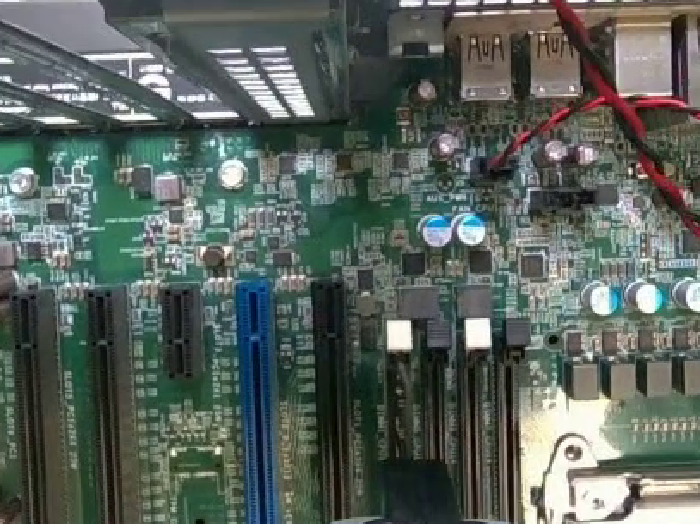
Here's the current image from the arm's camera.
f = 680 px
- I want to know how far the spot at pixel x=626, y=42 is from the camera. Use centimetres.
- 15.7 centimetres
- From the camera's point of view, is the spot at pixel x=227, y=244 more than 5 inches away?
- yes
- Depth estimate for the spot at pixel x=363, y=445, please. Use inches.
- 7.6 inches
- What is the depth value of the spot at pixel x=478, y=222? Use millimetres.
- 180 millimetres
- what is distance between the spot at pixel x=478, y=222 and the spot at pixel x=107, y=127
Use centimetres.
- 10.4 centimetres
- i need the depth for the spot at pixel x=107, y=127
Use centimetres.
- 18.3 centimetres
